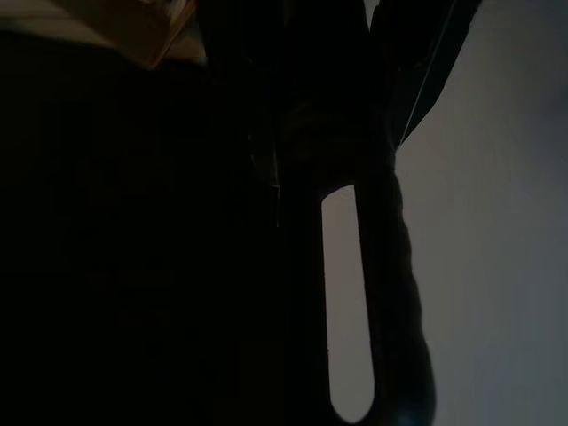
depth of pixel x=320, y=197 ... 6.4cm
depth of pixel x=396, y=134 ... 7.7cm
depth of pixel x=298, y=126 ... 6.6cm
depth of pixel x=444, y=36 ... 6.2cm
depth of pixel x=285, y=129 ... 6.6cm
depth of pixel x=380, y=156 ... 6.2cm
depth at pixel x=155, y=52 ... 50.2cm
distance pixel x=298, y=126 to pixel x=380, y=156 ... 1.6cm
